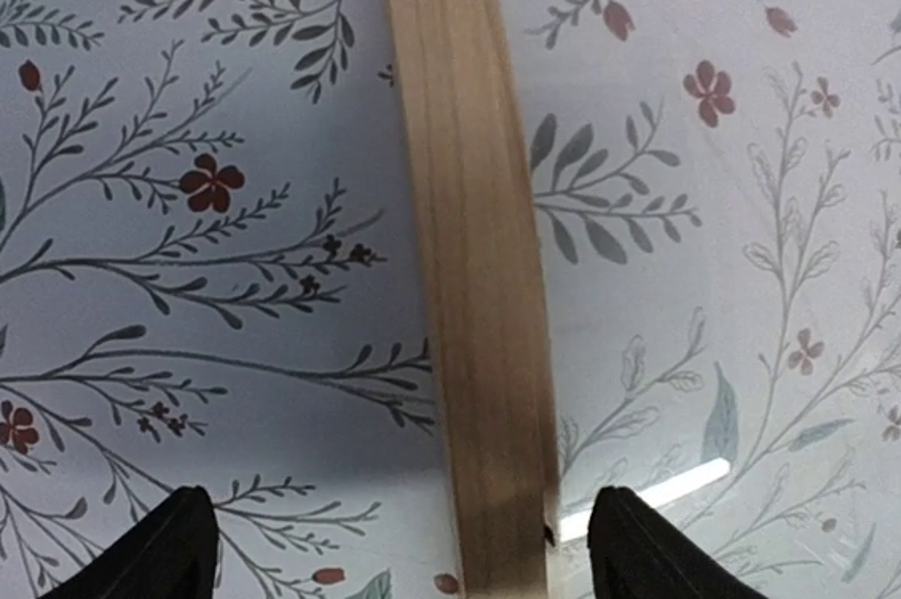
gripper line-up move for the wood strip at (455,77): 0.9 cm to the right, 7.4 cm up
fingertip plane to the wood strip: 3.7 cm
